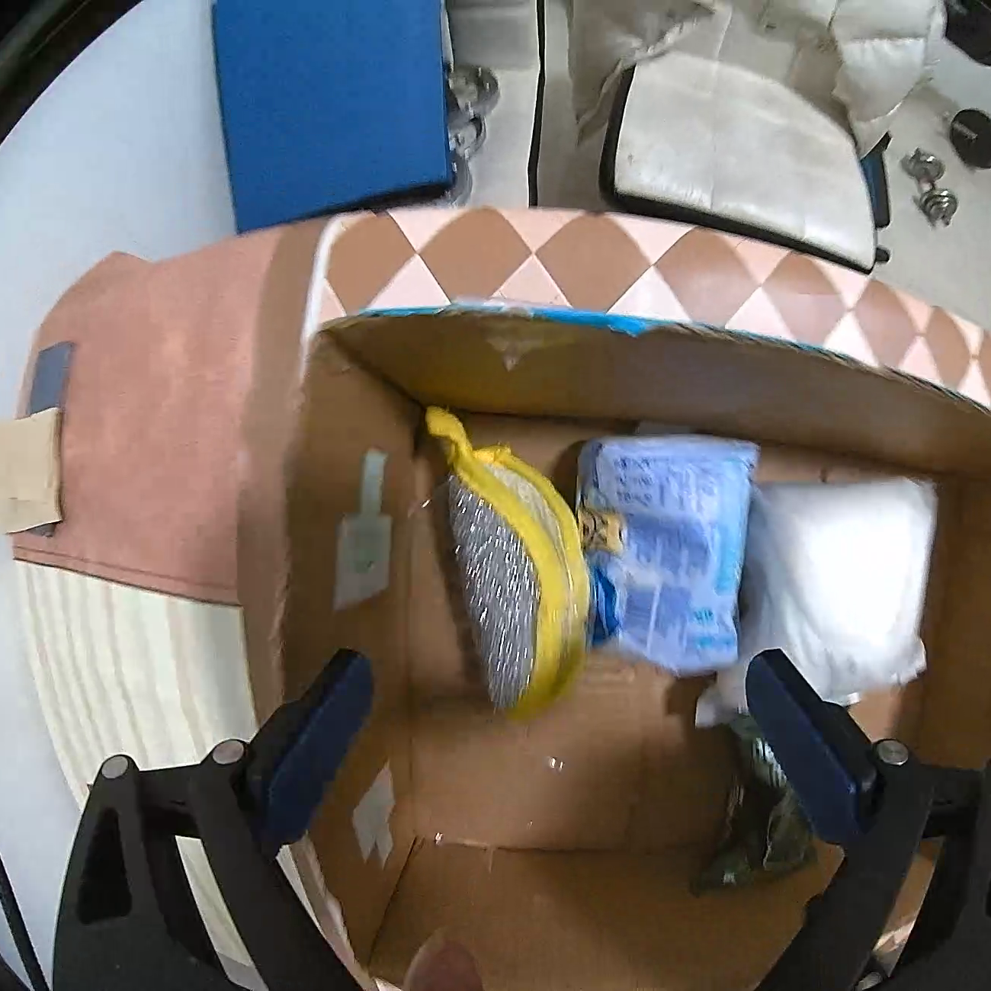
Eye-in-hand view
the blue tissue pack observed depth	17 cm
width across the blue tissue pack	6 cm
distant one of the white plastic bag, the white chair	The white chair
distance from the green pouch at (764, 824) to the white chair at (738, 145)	79 cm
